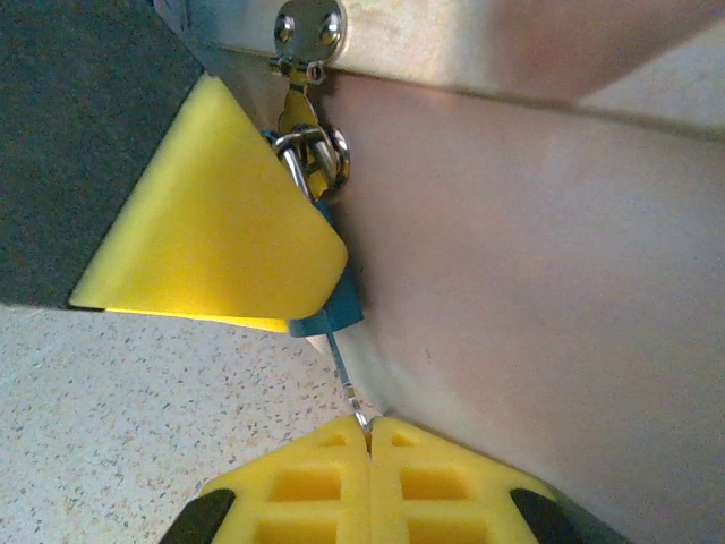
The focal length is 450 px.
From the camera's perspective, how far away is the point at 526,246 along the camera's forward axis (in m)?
0.055

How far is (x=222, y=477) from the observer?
68 mm

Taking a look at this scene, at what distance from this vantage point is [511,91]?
0.049m

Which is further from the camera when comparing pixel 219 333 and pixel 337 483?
pixel 219 333

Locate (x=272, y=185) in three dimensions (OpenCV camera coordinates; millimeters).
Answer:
(-14, -14, 67)

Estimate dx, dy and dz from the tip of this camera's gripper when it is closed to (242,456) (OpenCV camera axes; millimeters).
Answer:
(-56, 47, 107)

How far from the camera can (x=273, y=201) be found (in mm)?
68

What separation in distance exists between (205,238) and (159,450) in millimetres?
197

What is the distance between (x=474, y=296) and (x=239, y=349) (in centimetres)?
20.4

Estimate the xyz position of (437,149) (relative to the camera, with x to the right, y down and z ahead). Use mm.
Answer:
(10, -18, 61)

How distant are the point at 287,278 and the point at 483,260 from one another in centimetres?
3.2

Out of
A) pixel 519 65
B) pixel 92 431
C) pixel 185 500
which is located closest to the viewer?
pixel 519 65

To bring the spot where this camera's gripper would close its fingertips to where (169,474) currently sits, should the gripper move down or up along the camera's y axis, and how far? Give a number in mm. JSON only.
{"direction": "down", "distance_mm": 58}

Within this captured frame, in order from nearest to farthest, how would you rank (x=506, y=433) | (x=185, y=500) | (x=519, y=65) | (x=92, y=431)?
(x=519, y=65)
(x=506, y=433)
(x=185, y=500)
(x=92, y=431)

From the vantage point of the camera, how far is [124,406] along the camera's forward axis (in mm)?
246

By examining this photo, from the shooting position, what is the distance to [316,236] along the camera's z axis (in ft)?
0.248

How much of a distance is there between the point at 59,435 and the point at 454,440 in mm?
257

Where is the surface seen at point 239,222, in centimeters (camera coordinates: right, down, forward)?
(-1.8, -0.8, 6.5)

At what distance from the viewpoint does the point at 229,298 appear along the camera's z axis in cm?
6.7

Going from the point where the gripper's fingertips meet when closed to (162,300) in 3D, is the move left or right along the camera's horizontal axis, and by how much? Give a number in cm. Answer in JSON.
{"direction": "left", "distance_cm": 2.8}

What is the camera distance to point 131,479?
210 millimetres

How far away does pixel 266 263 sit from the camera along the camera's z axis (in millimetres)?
70

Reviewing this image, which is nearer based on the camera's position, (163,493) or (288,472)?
(288,472)

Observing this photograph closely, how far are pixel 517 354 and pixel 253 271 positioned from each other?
41mm

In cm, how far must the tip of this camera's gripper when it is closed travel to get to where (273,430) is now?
12.5

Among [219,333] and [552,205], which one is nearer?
[552,205]
